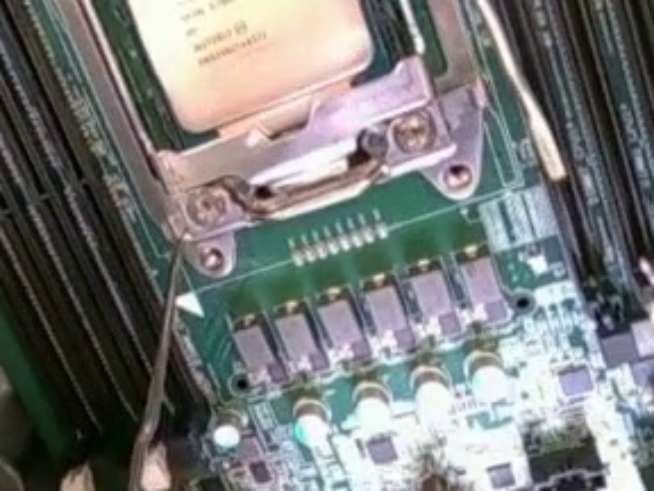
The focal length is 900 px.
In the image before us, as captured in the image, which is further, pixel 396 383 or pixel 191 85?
pixel 396 383

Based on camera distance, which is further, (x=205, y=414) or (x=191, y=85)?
(x=205, y=414)

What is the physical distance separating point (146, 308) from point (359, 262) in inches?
1.99

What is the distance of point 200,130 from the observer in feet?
0.622

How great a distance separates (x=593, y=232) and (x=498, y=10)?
0.050 m

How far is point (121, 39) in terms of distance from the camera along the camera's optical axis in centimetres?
19.1

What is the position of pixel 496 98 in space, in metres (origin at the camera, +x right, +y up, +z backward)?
(0.033, 0.029, -0.191)

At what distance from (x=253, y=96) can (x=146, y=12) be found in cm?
2.8

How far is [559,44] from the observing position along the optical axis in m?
0.185

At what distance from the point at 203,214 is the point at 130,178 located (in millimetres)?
20

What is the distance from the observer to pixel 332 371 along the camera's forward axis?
213 millimetres

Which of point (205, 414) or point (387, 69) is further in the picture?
point (205, 414)

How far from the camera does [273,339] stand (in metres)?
0.211

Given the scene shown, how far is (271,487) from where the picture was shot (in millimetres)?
226

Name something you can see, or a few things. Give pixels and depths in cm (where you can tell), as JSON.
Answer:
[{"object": "cpu", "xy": [246, 3], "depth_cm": 18.0}, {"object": "thin wire lever", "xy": [137, 476]}, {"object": "socket", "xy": [332, 139], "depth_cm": 18.8}, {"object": "green motherboard", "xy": [525, 430], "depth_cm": 21.6}]

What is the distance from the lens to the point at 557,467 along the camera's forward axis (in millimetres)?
214

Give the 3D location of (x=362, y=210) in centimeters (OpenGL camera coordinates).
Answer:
(0.7, 0.8, -20.1)

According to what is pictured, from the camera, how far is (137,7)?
182 millimetres
